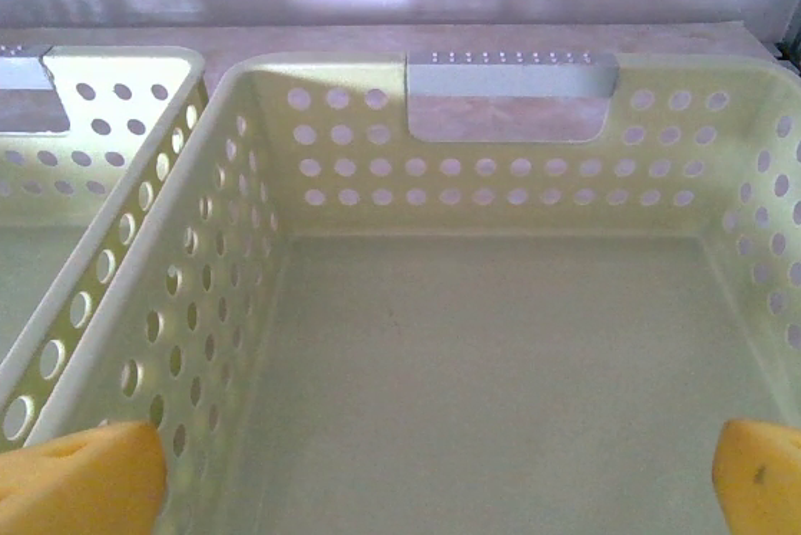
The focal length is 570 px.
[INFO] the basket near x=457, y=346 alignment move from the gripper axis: right 0.8 cm, down 5.9 cm
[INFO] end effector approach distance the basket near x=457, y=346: 10.7 cm
